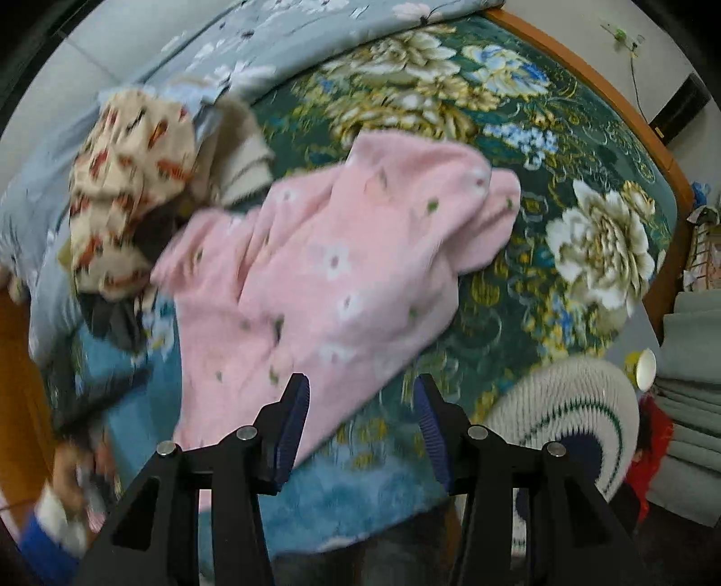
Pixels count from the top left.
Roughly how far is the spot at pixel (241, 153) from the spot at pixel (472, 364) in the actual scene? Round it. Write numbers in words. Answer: forty-five centimetres
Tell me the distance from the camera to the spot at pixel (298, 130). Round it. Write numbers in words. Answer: thirty-eight centimetres
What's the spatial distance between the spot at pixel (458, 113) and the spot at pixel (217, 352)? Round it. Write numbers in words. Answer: fifty-one centimetres
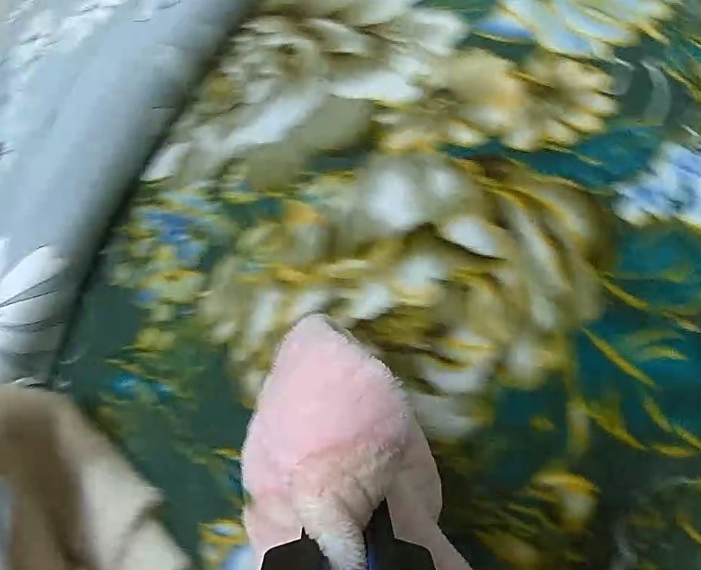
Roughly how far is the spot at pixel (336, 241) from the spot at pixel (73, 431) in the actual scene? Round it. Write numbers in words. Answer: twenty-three centimetres
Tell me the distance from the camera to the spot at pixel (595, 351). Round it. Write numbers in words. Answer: twenty centimetres
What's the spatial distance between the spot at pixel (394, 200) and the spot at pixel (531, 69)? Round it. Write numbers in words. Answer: thirteen centimetres
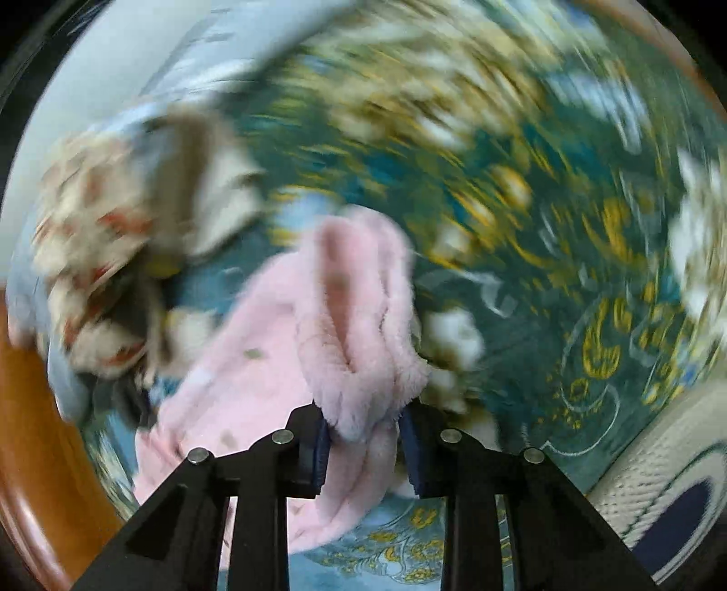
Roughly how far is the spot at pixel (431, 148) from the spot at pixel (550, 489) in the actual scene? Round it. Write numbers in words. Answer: twenty-six centimetres
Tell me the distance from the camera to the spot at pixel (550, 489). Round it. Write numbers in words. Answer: five centimetres
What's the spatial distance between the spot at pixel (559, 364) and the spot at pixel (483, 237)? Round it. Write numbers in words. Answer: twelve centimetres
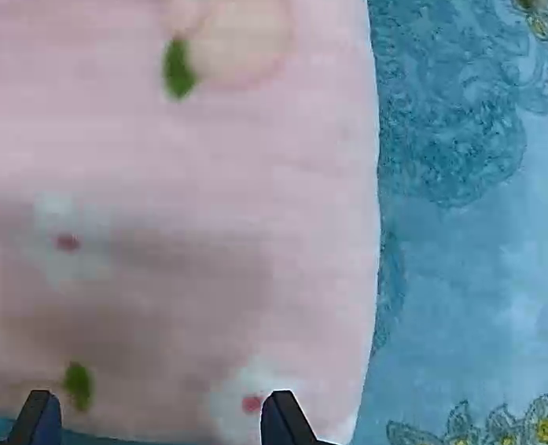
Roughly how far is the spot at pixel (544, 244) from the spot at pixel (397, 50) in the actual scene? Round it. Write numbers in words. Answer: thirteen centimetres
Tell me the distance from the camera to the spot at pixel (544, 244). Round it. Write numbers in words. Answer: twenty-four centimetres
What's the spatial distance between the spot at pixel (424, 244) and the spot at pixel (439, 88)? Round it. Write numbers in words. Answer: eight centimetres
